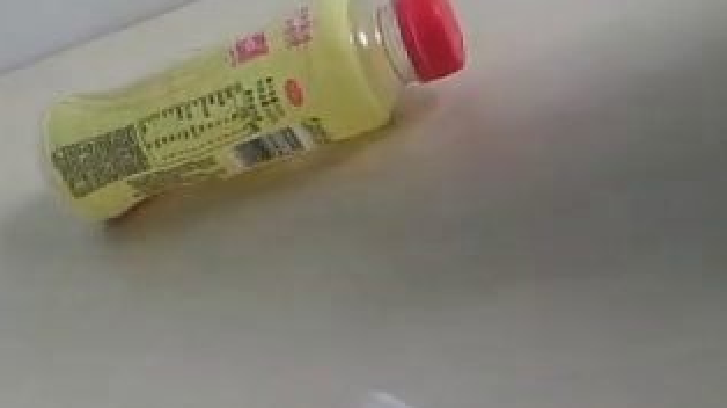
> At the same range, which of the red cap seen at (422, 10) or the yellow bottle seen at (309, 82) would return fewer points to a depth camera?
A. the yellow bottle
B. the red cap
B
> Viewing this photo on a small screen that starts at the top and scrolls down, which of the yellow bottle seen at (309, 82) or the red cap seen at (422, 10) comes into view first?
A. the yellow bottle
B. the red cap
B
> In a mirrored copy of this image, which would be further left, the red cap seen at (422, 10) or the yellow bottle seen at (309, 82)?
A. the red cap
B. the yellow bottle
A
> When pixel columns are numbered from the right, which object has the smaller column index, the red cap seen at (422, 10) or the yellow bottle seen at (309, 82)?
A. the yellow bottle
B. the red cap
B
